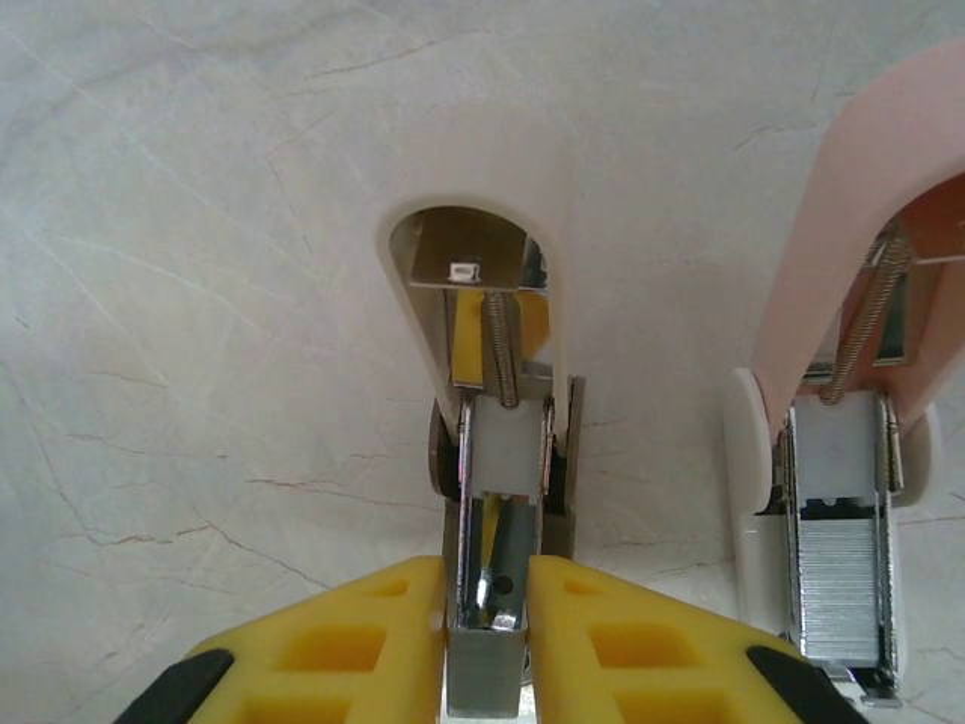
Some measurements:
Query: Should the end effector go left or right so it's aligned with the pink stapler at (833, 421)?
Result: From what I can see, right.
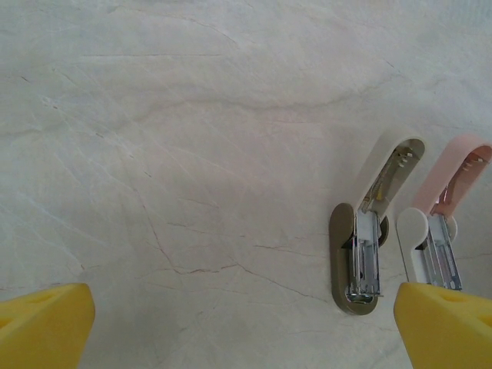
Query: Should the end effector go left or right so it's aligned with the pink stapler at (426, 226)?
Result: From what I can see, right.
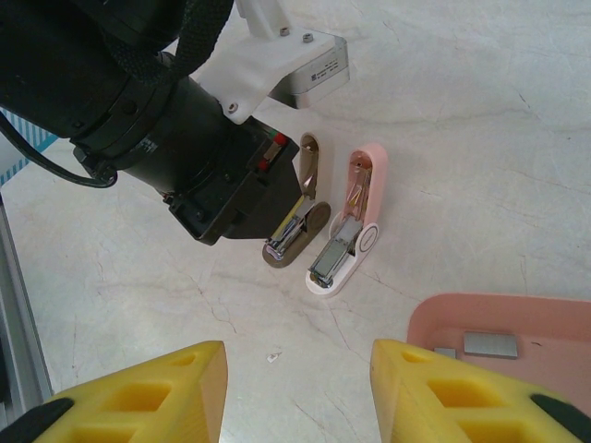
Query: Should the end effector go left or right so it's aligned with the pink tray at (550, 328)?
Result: From what I can see, right.
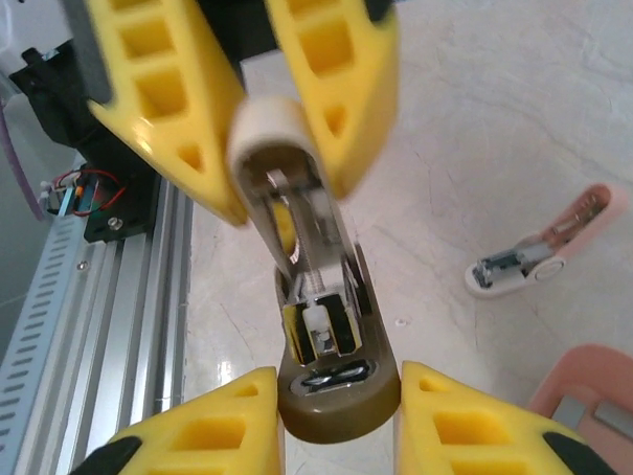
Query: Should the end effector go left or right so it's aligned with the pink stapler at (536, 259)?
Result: From what I can see, right.
